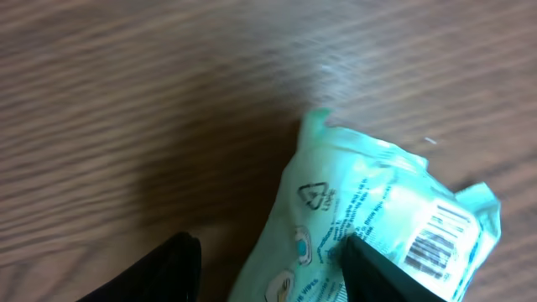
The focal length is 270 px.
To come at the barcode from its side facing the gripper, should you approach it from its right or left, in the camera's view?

left

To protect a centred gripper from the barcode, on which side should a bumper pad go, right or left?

right

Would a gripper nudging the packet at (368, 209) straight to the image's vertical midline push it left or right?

left

